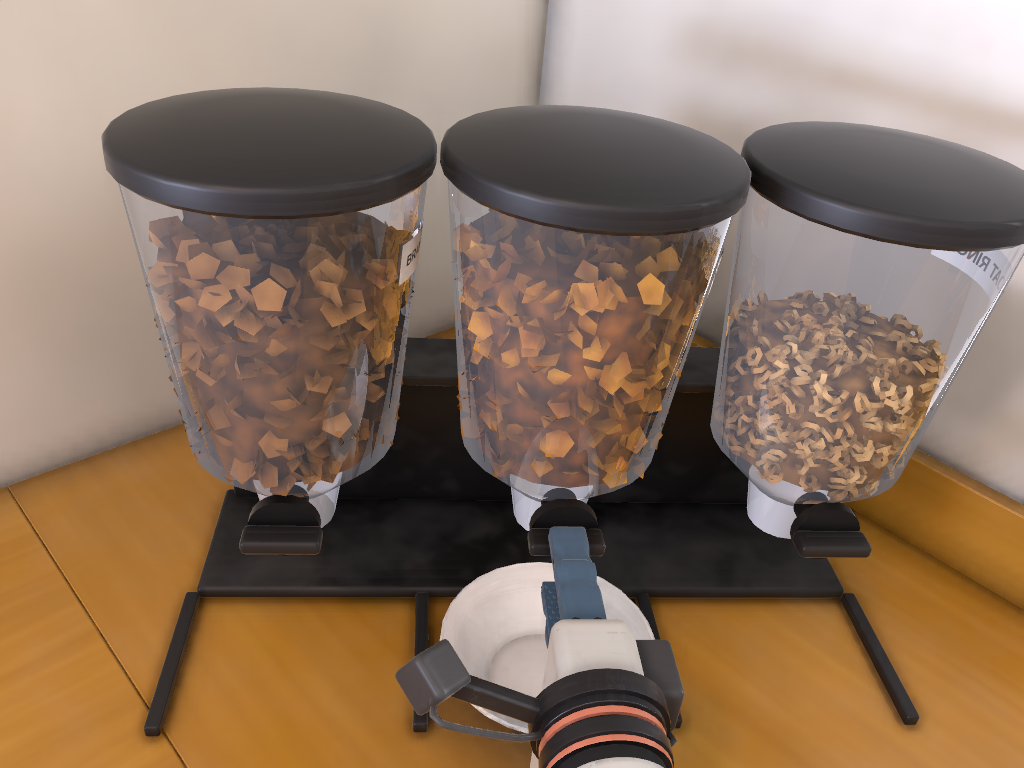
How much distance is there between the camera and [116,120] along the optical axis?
0.46m

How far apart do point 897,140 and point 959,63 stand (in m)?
0.18

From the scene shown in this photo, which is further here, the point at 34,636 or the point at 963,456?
the point at 963,456

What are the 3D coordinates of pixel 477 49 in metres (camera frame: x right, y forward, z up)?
(-0.035, 0.897, 0.342)

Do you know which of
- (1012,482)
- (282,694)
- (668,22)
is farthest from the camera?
(668,22)

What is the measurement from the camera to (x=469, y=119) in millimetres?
516

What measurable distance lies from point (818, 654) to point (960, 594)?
16.3 centimetres

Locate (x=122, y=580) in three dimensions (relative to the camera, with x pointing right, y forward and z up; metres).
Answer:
(-0.304, 0.684, -0.153)

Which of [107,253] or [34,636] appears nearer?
[34,636]

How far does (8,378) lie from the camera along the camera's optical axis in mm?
723

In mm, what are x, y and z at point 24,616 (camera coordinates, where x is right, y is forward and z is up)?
(-360, 648, -171)

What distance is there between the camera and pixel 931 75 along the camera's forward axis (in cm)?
67.3

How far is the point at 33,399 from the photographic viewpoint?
74.5 cm

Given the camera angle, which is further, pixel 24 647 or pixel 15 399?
pixel 15 399

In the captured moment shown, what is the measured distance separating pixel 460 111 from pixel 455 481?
0.40 meters

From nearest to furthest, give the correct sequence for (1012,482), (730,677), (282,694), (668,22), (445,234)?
1. (282,694)
2. (730,677)
3. (1012,482)
4. (668,22)
5. (445,234)

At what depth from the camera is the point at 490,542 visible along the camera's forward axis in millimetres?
736

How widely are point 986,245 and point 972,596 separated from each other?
41.8 cm

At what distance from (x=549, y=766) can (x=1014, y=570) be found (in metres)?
0.52

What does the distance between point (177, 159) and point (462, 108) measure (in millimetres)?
543

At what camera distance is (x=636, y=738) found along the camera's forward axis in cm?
39.6

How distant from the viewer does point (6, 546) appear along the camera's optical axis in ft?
2.31

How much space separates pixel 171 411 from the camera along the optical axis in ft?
2.77
